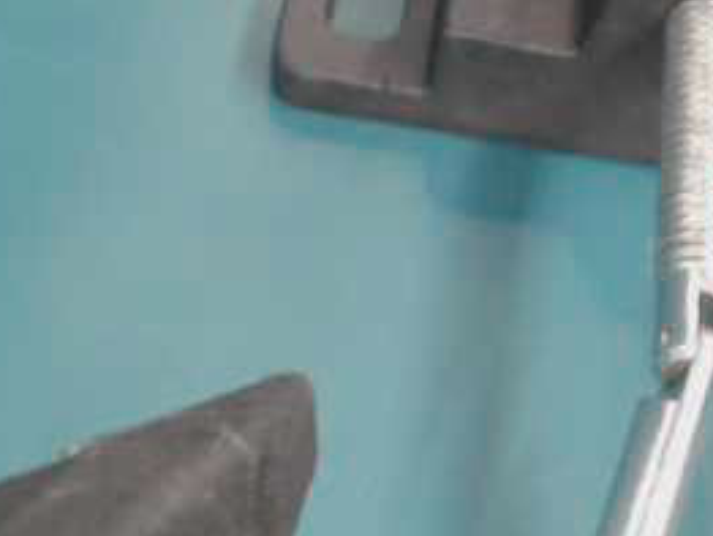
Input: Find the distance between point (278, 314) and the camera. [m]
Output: Seen from the camera, point (278, 314) lies at a depth of 0.312 m.
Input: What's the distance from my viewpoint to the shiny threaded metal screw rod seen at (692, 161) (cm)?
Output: The shiny threaded metal screw rod seen at (692, 161) is at a depth of 28.9 cm.
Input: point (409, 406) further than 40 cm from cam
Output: No.
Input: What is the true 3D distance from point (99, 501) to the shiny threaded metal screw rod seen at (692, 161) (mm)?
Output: The estimated distance from the shiny threaded metal screw rod seen at (692, 161) to point (99, 501) is 198 mm.
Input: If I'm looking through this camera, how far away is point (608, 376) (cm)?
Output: Point (608, 376) has a depth from the camera of 31.1 cm.
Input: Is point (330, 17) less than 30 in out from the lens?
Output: Yes.
